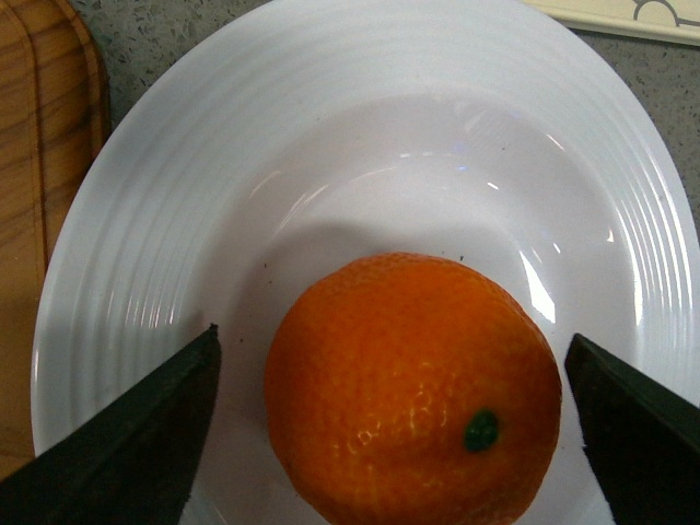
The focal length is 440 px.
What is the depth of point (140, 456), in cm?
6.9
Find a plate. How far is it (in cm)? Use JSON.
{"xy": [141, 218], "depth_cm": 10.0}
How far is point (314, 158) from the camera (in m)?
0.124
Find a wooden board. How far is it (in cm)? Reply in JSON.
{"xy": [34, 218], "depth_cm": 10.9}
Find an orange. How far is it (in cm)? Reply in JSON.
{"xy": [410, 388], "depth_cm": 8.4}
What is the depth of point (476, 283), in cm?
10.1
